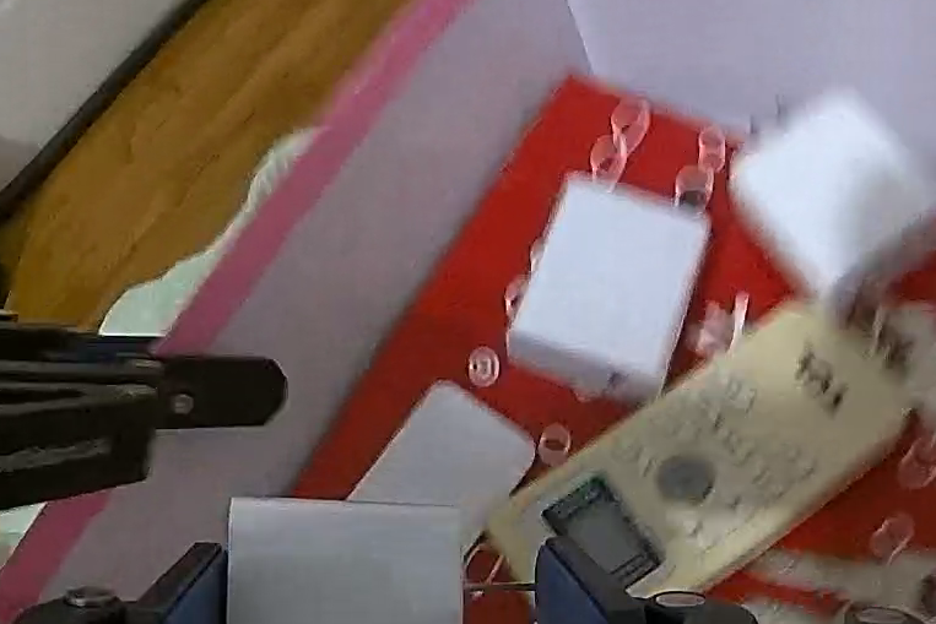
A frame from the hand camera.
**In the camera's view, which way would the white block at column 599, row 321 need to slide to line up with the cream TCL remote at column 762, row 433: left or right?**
right

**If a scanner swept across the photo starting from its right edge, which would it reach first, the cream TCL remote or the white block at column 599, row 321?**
the cream TCL remote

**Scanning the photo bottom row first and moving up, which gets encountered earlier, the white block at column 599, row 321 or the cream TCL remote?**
the cream TCL remote

